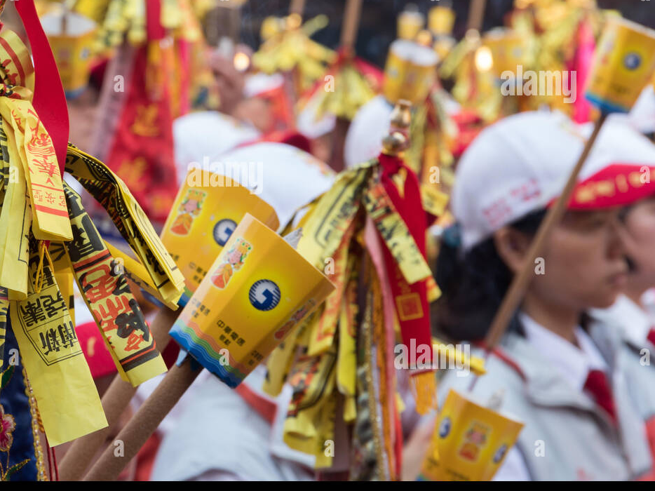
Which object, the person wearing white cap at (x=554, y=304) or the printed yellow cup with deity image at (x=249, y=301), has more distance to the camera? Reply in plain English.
The person wearing white cap sits farther back.
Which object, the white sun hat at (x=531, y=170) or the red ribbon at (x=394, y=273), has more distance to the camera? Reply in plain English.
The white sun hat sits farther back.
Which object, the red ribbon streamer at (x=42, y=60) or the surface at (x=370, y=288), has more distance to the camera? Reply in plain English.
The surface at (x=370, y=288) sits farther back.
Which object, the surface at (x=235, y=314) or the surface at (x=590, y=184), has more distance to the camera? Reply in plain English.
The surface at (x=590, y=184) sits farther back.
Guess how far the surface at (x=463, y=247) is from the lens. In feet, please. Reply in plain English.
Roughly 7.0 feet from the viewpoint.
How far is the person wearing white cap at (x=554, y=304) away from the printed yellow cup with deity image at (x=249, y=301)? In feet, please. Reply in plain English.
I'd say 3.0 feet.
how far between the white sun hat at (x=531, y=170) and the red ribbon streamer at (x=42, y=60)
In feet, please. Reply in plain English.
~3.2 feet
